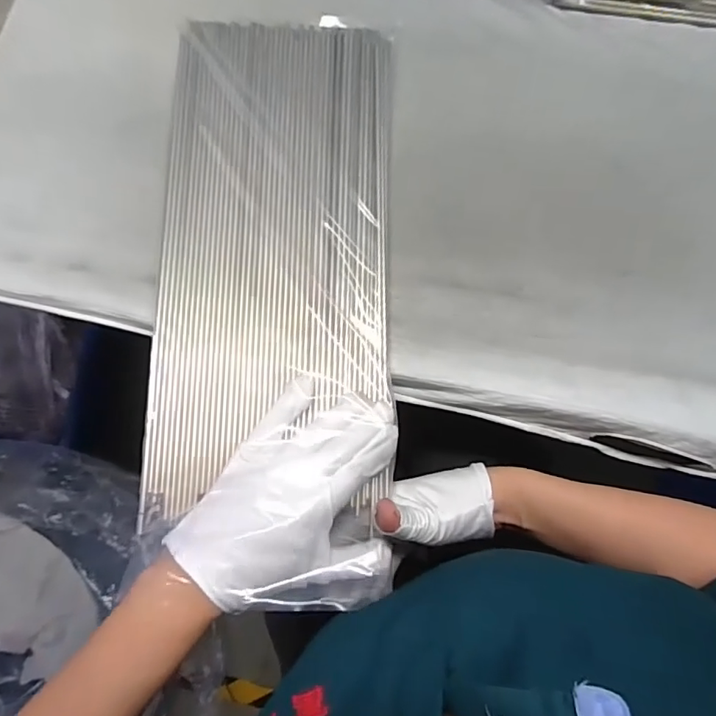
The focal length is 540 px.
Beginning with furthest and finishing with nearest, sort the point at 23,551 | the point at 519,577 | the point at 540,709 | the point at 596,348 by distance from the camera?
1. the point at 23,551
2. the point at 596,348
3. the point at 519,577
4. the point at 540,709

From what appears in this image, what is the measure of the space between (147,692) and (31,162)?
0.412m

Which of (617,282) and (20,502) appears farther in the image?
(20,502)

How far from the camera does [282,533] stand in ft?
1.054

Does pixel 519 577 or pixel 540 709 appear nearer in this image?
pixel 540 709

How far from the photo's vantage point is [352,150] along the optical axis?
436 millimetres

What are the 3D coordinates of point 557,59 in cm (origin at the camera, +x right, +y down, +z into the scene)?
(16.1, -23.4, 43.7)

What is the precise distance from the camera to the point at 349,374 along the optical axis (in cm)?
39.0

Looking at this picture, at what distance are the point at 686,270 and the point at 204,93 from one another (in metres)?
0.393

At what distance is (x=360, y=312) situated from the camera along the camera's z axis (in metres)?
0.404

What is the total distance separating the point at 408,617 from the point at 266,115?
382 millimetres

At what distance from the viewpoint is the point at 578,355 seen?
390 mm

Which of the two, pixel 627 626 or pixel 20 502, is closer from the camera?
pixel 627 626

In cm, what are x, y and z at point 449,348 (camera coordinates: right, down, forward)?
(7.0, -0.5, 39.6)

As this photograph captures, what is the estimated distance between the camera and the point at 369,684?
260 millimetres

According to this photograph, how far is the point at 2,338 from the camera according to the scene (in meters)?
1.092

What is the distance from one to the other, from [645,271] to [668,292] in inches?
0.91

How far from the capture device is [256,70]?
45.8 centimetres

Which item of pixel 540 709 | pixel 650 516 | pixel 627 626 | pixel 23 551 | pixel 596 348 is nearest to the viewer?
pixel 540 709

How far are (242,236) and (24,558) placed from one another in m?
0.834

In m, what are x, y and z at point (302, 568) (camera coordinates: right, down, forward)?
(-0.033, 0.133, 0.334)

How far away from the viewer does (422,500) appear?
0.362 metres

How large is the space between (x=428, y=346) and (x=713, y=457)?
22.2cm
